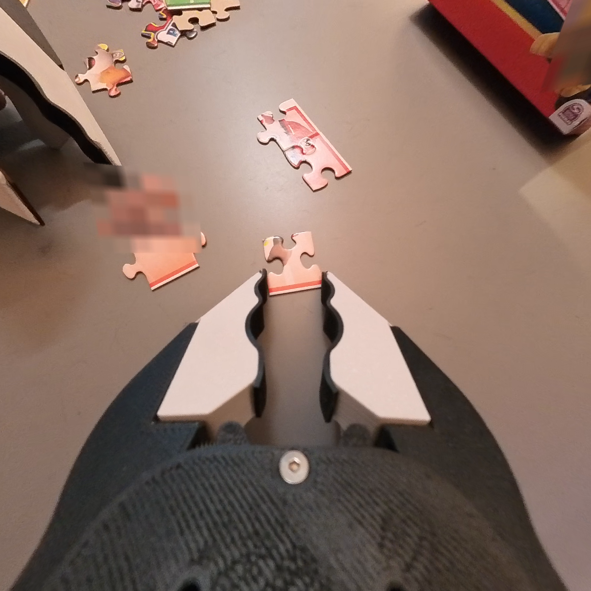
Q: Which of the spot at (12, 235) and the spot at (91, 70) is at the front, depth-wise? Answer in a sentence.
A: The spot at (12, 235) is in front.
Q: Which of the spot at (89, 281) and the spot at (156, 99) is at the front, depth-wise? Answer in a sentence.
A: The spot at (89, 281) is in front.
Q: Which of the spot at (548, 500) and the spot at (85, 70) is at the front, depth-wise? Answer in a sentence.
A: The spot at (548, 500) is in front.
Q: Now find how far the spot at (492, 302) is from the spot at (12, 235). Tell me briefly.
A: About 311 mm.
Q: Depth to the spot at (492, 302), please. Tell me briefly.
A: Estimated at 152 mm.
